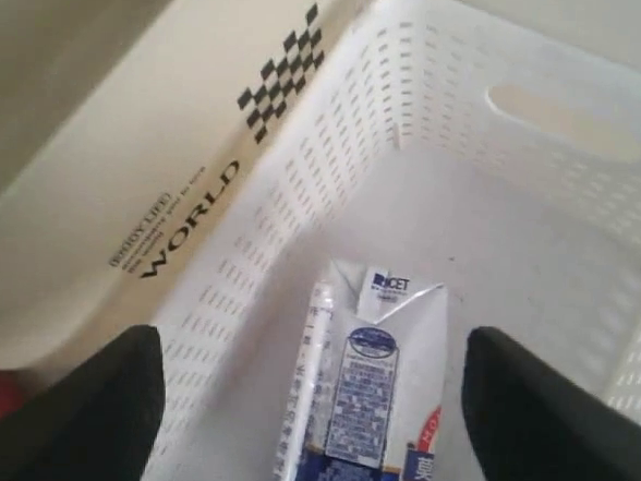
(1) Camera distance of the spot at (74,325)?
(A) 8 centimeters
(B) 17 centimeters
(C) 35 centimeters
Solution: B
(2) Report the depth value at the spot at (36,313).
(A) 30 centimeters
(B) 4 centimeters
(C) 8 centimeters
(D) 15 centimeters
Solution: D
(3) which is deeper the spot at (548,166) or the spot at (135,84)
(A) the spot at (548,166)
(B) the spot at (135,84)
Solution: A
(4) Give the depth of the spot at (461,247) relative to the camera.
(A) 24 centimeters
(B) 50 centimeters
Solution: A
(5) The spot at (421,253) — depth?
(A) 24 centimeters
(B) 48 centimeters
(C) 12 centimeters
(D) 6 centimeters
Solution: A
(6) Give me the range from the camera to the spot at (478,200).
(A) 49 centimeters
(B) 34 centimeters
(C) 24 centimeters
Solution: C
